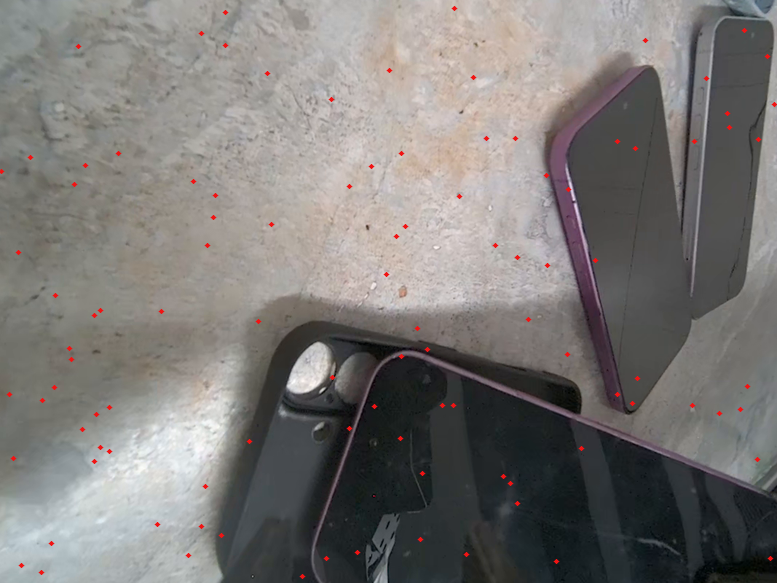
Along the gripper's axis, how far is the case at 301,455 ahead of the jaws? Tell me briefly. The case at 301,455: 4.3cm.
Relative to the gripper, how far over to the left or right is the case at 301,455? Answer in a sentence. That's 2.1cm to the left.
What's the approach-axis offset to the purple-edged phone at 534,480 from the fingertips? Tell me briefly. 4.4cm along the approach axis.
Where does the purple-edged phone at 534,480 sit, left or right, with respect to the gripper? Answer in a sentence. I'm going with right.
